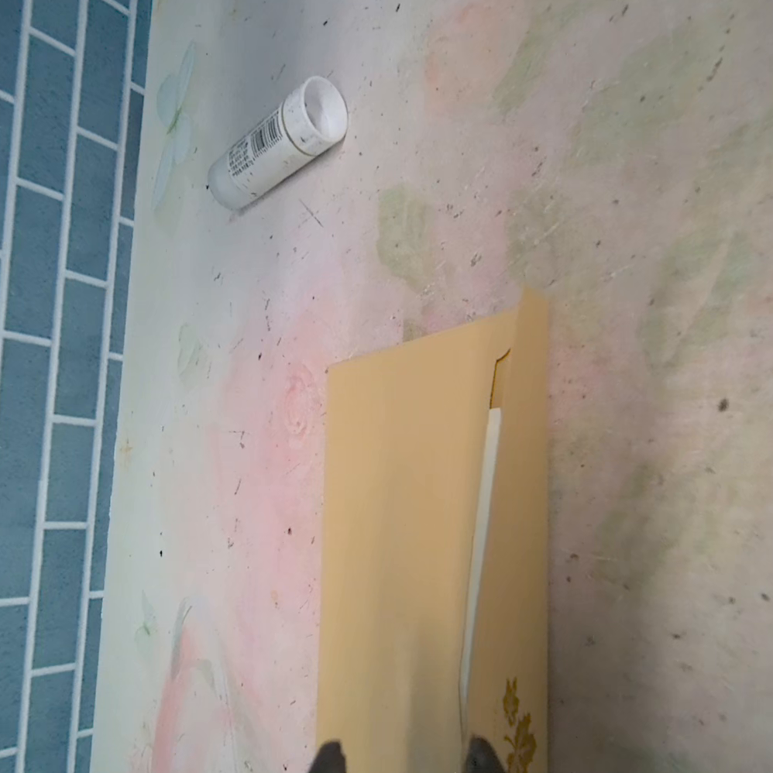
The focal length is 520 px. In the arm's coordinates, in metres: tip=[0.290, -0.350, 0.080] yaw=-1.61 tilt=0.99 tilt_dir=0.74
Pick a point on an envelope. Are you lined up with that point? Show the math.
Envelope: at (431, 675)
Going straight down, the gripper lands at: (581, 694)
Error right in the image ≈ -0.056 m
Error up in the image ≈ -0.003 m
Image right, in the arm's axes = (cos(yaw), sin(yaw)) = (cos(-1.61), sin(-1.61)) = (-0.039, -0.999)
Image up, in the arm's axes = (-sin(yaw), cos(yaw)) = (0.999, -0.039)
Move = error right × image right + error up × image up = -0.056 × (-0.039, -0.999) + (-0.003) × (0.999, -0.039) = (-0.001, 0.056) m
New position = tip + move = (0.290, -0.350) + (-0.001, 0.056) = (0.289, -0.294) m
Distance to move = √((-0.001)² + 0.056²) = 0.056 m
Lined up (within 0.02 m)? 0.056 ≥ 0.02, so no
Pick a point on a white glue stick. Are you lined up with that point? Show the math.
White glue stick: at (303, 125)
Going straight down, the gripper lands at: (581, 694)
Error right in the image ≈ -0.103 m
Error up in the image ≈ 0.212 m
Image right, in the arm's axes = (cos(yaw), sin(yaw)) = (cos(-1.61), sin(-1.61)) = (-0.039, -0.999)
Image up, in the arm's axes = (-sin(yaw), cos(yaw)) = (0.999, -0.039)
Move = error right × image right + error up × image up = -0.103 × (-0.039, -0.999) + 0.212 × (0.999, -0.039) = (0.216, 0.095) m
New position = tip + move = (0.290, -0.350) + (0.216, 0.095) = (0.506, -0.255) m
Distance to move = √(0.216² + 0.095²) = 0.236 m
Lined up (within 0.02 m)? 0.236 ≥ 0.02, so no
